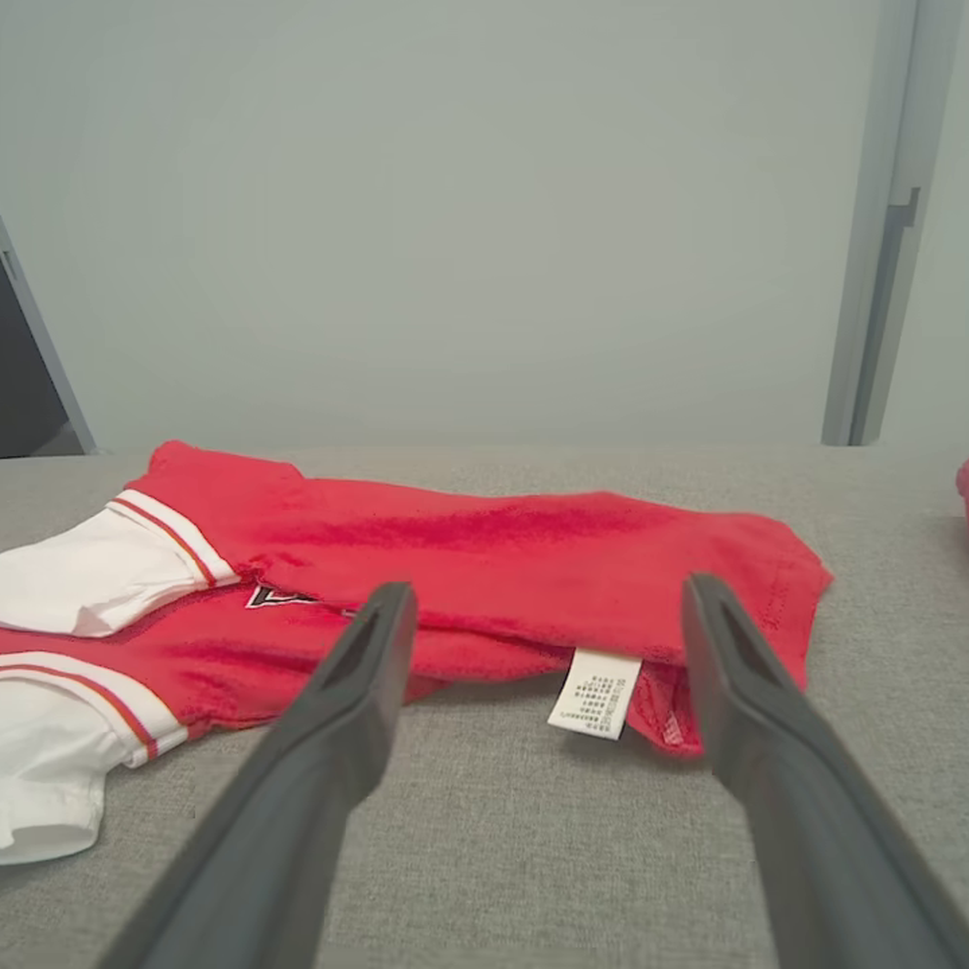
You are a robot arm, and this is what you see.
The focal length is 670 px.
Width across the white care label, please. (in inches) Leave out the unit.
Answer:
0.9
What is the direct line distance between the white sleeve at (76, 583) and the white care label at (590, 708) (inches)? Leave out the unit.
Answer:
10.4
